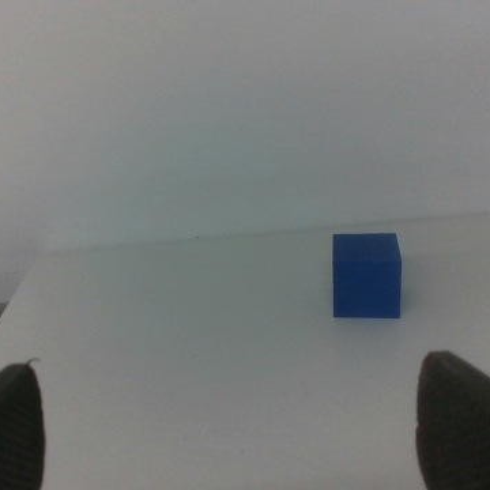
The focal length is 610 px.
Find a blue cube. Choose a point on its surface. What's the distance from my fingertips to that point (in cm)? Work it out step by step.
Where the fingertips would meet: at (235, 396), depth ≈ 11.9 cm
Blue cube: at (368, 264), depth ≈ 46.5 cm
Ahead = object depth - fingertip depth = 46.5 - 11.9 = 34.6 cm
Right of the fingertips ≈ 11.1 cm
Down from the fingertips ≈ -1.6 cm
Straight-line distance = √(ahead² + right² + down²) = √(34.6² + 11.1² + (-1.6)²) = 36.4 cm
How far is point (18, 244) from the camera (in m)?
0.673
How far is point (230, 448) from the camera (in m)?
0.378
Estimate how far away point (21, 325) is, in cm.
54.1
